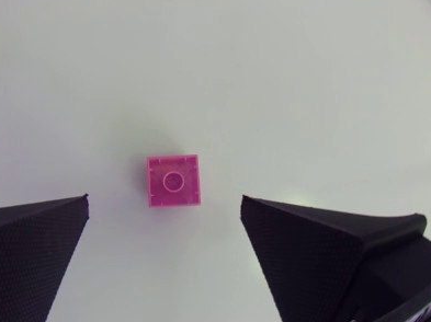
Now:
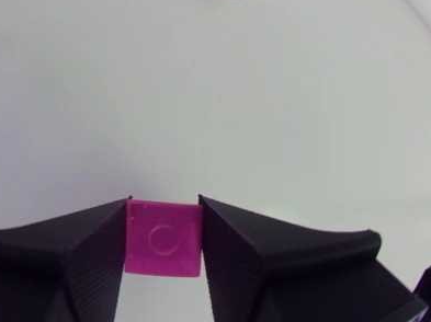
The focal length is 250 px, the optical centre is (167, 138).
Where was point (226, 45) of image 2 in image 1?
[215, 26]
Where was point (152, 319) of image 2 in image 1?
[174, 291]
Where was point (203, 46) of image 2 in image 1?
[193, 29]
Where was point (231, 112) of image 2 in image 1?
[227, 85]
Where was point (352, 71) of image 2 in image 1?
[342, 35]
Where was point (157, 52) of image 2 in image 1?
[151, 40]
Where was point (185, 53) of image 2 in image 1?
[177, 37]
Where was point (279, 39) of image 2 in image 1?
[265, 14]
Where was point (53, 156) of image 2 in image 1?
[66, 145]
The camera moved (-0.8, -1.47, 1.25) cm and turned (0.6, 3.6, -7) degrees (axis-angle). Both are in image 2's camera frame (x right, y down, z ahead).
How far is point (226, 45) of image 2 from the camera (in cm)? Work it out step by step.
In image 1: (215, 26)
Lens distortion: too large to triangulate
Depth ≈ 19.3 cm
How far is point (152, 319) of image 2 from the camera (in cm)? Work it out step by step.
In image 1: (174, 291)
Lens distortion: too large to triangulate
Depth ≈ 13.8 cm
